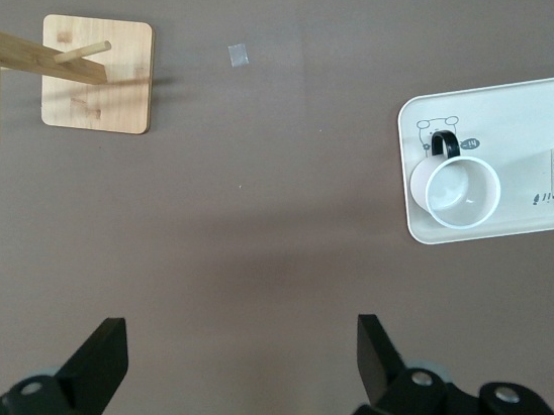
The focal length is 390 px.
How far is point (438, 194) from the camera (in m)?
0.574
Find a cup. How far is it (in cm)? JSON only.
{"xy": [455, 187], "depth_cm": 57.2}
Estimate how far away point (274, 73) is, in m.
0.564
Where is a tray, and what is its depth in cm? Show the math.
Pixel: (510, 126)
Edge pixels: (490, 87), (508, 234)
Span in pixels = √((508 - 490)² + (234 - 87)²) = 148 px
Physical span ≈ 21.8 cm
Depth = focal length × physical span / span in pixels = 390 × 21.8 / 148 = 57.4 cm
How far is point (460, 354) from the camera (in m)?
0.602
